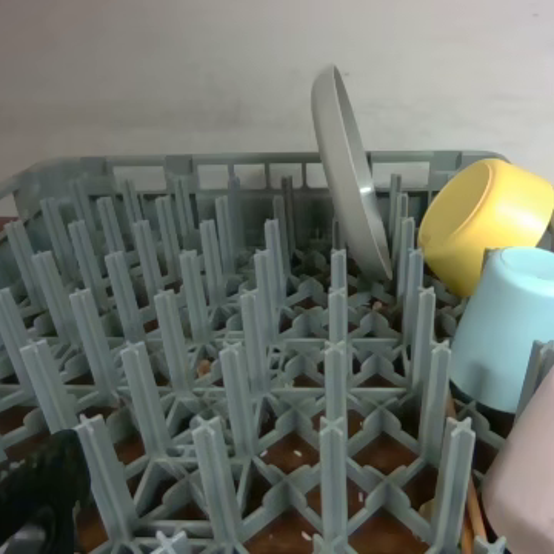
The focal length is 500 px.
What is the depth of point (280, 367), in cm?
36.0
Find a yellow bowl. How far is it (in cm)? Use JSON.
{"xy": [488, 223], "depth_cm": 36.5}
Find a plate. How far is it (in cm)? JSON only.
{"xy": [350, 170], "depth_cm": 34.0}
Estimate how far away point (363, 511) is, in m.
0.258
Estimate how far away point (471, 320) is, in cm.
30.9
